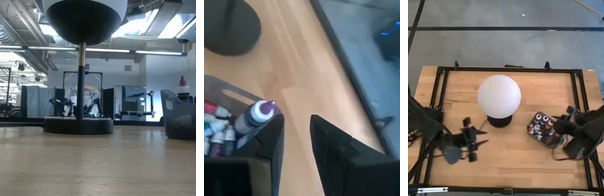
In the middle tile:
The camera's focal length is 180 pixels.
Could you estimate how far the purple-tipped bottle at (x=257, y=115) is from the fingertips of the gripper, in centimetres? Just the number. 12.9
